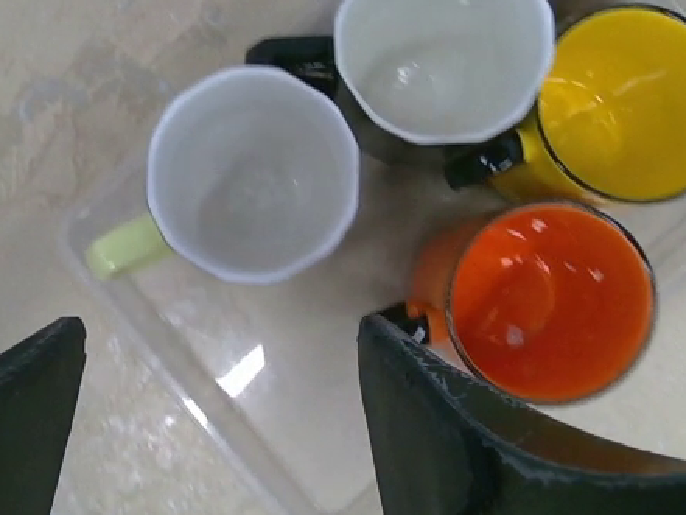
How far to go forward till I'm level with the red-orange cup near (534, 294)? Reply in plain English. Approximately 11.3 cm.
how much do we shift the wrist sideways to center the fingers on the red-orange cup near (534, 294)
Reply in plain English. About 16.3 cm right.
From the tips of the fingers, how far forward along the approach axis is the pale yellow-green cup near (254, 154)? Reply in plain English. 17.8 cm more.
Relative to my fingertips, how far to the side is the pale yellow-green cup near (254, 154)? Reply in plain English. 1.0 cm right, approximately.
